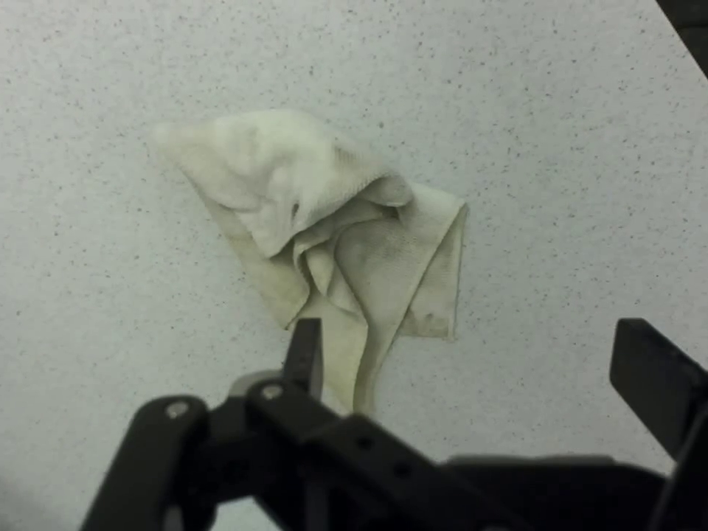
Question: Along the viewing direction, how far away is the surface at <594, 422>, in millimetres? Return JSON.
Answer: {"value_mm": 377}

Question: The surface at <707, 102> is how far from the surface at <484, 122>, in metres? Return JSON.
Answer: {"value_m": 0.116}

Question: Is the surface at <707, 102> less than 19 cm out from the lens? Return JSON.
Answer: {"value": false}

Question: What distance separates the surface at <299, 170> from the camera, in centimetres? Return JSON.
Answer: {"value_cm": 30.2}

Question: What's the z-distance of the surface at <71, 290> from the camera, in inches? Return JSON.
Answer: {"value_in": 15.1}

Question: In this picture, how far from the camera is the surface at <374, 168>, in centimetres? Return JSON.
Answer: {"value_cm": 31.1}

